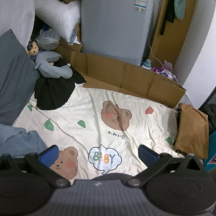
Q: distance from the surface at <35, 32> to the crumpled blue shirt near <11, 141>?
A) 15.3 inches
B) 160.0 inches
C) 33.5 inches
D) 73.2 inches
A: C
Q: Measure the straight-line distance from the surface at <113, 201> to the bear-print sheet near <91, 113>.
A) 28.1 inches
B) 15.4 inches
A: A
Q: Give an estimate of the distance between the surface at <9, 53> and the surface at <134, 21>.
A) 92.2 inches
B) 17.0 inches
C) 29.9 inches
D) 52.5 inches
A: C
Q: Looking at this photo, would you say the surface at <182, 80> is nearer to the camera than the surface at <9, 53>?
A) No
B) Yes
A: A
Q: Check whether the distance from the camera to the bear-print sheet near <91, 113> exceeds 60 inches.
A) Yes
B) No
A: B
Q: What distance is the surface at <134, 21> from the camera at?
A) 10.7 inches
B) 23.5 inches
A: B
